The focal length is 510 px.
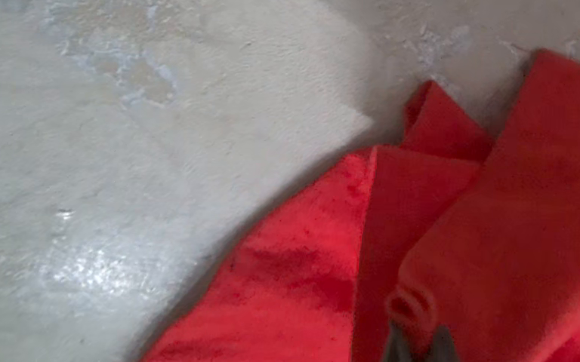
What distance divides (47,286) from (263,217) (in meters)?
0.073

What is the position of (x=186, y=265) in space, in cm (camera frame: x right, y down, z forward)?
(-3.4, 2.6, 21.1)

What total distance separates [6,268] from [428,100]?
0.496 ft

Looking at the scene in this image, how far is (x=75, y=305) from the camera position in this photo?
0.214m

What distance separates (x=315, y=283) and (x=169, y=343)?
0.179 ft

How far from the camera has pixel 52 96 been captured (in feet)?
0.609

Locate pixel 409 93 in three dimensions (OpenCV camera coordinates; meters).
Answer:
(0.045, -0.031, 0.188)

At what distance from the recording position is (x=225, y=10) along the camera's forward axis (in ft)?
0.576

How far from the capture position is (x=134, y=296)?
21.4 centimetres

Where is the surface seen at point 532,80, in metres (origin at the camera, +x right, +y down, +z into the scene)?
(0.093, -0.035, 0.179)

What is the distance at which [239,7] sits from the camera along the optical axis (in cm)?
17.5

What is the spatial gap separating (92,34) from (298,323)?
0.395ft

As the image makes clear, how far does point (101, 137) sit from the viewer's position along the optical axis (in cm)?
19.1

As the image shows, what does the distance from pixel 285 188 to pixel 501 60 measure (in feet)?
0.312

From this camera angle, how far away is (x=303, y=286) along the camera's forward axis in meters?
0.208

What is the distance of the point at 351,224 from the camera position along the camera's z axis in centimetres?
20.0

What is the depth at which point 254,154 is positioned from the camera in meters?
0.195

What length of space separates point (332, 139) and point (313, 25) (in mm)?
41
